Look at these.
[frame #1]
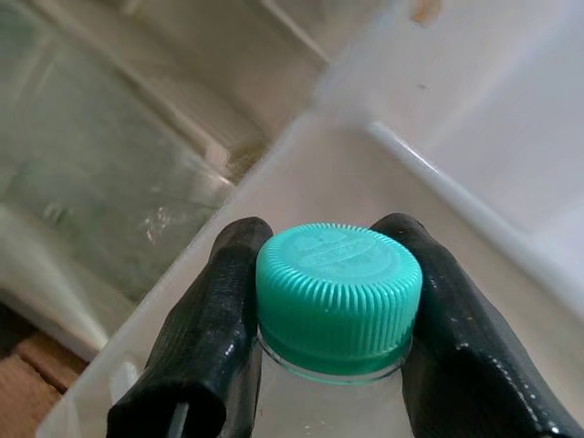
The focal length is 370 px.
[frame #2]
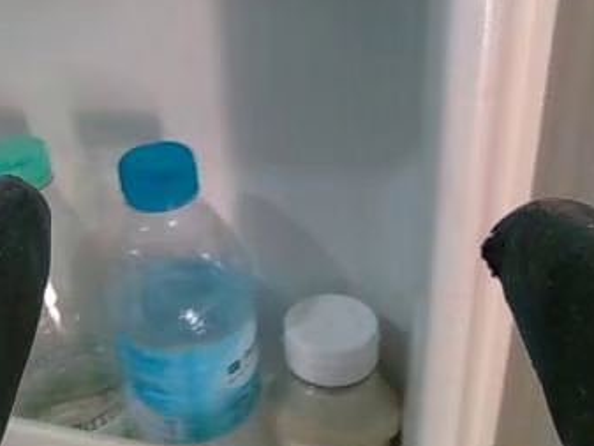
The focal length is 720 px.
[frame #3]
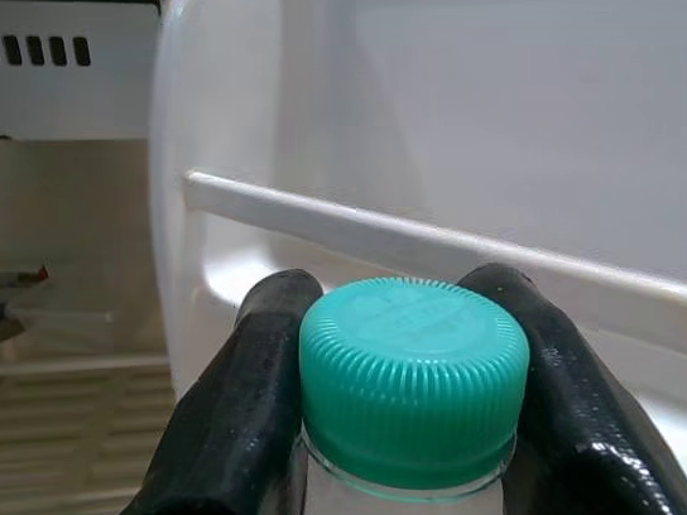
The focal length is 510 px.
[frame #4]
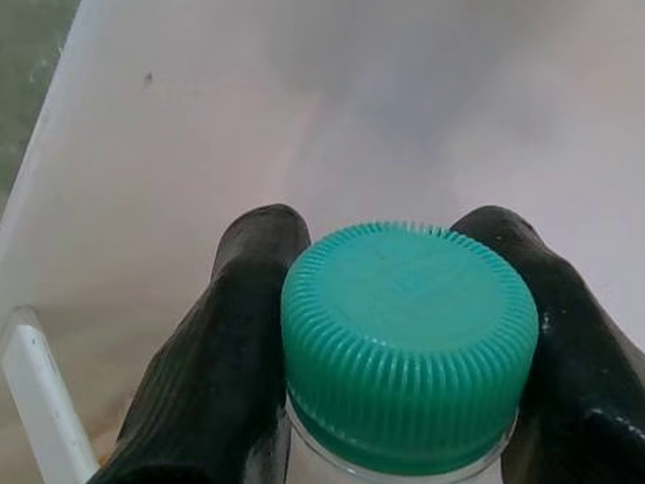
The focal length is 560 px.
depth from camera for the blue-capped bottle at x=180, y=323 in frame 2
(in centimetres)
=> 27.9 cm, roughly.
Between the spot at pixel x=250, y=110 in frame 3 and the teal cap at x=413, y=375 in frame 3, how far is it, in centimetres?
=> They're about 18.9 cm apart.
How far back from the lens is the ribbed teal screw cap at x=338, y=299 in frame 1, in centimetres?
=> It's 5.8 cm away.
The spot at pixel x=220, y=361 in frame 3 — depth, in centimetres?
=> It's roughly 6.8 cm from the lens.
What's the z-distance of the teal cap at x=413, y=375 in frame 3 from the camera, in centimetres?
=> I'd say 5.9 cm.
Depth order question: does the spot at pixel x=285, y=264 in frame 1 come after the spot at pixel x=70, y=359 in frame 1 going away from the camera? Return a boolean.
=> False
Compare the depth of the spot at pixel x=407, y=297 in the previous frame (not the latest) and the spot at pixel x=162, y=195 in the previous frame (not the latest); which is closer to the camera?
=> The spot at pixel x=407, y=297 in the previous frame (not the latest) is the nearer one.
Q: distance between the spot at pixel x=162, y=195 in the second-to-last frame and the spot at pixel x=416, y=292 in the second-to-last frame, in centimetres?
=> About 15.4 cm, straight-line.
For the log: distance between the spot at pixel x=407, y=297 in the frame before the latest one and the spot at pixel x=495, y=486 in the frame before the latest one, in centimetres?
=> It comes to 2.9 cm.
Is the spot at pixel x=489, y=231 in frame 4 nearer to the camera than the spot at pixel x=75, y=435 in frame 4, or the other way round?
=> The spot at pixel x=489, y=231 in frame 4 is closer.
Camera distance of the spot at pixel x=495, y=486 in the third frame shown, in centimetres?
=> 6.9 cm from the camera.
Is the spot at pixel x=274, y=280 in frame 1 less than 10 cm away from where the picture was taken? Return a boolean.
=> True
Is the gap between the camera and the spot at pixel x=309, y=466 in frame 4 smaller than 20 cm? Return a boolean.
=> True
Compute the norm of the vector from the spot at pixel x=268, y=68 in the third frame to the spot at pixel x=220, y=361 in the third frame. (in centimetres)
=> It comes to 18.5 cm.
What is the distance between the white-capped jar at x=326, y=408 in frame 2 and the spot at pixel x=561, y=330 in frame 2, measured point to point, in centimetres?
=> Close to 19.6 cm.
